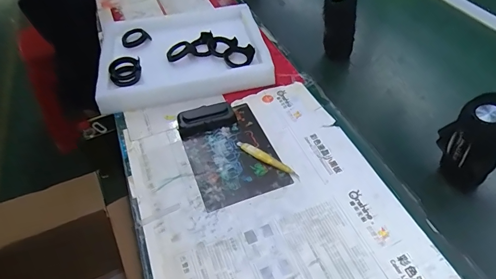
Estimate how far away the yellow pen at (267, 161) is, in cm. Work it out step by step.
Edge pixels: (236, 143), (299, 177)
True span across the view ≈ 12.0 cm
Span in the image = √((299 - 236)² + (177 - 143)²) = 72 px
Focal length ≈ 360 px
Depth = focal length · true span / span in the image = 360 · 12.0 / 72 = 60.0 cm
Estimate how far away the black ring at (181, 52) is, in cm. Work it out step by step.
Edge pixels: (167, 58), (191, 44)
True span across the view ≈ 6.0 cm
Span in the image = √((191 - 167)² + (58 - 44)²) = 28 px
Depth = focal length · true span / span in the image = 360 · 6.0 / 28 = 77.1 cm
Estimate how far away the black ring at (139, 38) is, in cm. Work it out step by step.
Edge pixels: (122, 45), (148, 33)
True span across the view ≈ 6.6 cm
Span in the image = √((148 - 122)² + (45 - 33)²) = 29 px
Depth = focal length · true span / span in the image = 360 · 6.6 / 29 = 81.9 cm
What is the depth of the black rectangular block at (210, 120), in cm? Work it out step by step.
Edge pixels: (178, 127), (233, 110)
True span across the view ≈ 10.8 cm
Span in the image = √((233 - 178)² + (127 - 110)²) = 58 px
Depth = focal length · true span / span in the image = 360 · 10.8 / 58 = 67.0 cm
